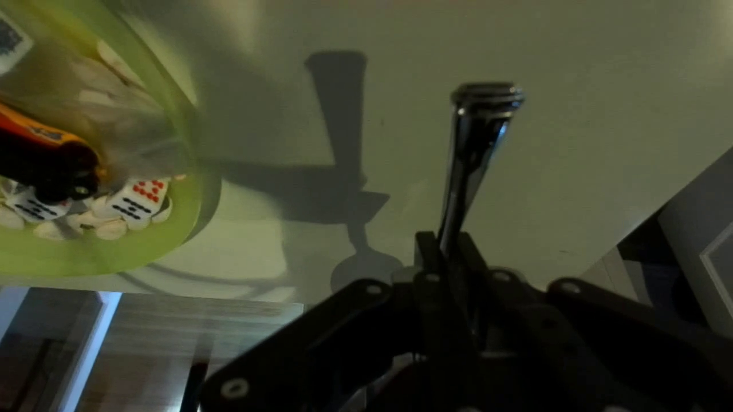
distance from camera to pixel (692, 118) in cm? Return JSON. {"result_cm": 16.5}
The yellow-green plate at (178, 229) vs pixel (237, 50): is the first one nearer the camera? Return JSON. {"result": false}
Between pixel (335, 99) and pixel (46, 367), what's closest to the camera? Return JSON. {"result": "pixel (335, 99)"}
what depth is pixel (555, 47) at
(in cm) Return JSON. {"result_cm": 14.0}
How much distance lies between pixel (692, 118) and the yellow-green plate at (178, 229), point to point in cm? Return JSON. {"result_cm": 21.7}
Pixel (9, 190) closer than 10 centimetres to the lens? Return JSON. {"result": false}
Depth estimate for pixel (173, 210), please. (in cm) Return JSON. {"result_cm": 18.3}
